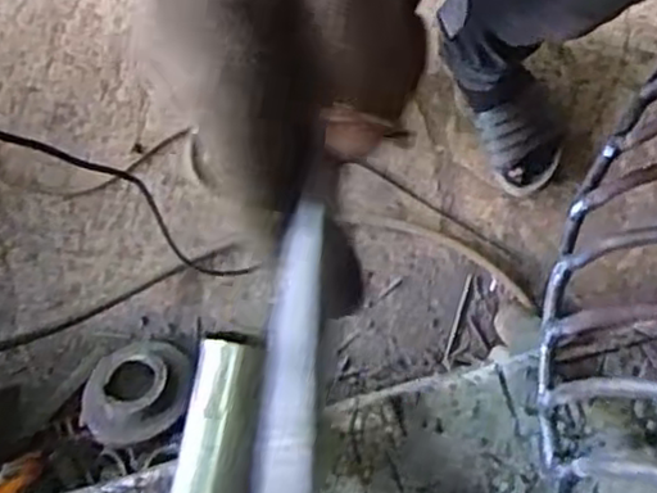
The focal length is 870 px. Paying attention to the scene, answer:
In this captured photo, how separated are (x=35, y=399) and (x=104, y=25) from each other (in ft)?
1.672

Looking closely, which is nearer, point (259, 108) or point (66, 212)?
point (259, 108)

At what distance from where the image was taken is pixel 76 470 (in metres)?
1.137

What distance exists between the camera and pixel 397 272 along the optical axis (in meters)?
1.177

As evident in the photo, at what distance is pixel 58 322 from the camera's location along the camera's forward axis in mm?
1207

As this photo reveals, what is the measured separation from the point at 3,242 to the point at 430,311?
58.2cm

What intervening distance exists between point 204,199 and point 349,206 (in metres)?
0.199

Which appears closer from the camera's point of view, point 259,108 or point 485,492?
point 259,108

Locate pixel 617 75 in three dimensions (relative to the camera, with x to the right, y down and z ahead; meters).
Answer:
(0.407, -0.240, 1.176)

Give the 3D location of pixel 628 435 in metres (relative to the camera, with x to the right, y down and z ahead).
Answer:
(0.095, 0.059, 0.275)

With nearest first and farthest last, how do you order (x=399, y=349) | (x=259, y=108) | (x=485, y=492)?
(x=259, y=108)
(x=485, y=492)
(x=399, y=349)

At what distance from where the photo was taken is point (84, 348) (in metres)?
1.193

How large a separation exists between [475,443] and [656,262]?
3.092 feet

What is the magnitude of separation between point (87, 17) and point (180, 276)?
1.281 ft

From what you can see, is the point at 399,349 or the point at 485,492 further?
the point at 399,349

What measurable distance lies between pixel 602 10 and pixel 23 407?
2.894 ft

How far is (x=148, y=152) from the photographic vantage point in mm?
1207

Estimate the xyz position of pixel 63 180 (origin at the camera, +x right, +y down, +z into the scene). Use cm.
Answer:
(-35.6, -9.3, 121.4)

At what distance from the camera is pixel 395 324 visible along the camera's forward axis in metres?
1.169

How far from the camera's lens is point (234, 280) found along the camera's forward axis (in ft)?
3.939

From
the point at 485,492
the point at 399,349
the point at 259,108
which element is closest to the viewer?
the point at 259,108

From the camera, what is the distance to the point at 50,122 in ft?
3.998

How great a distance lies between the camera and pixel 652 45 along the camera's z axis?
115.1cm
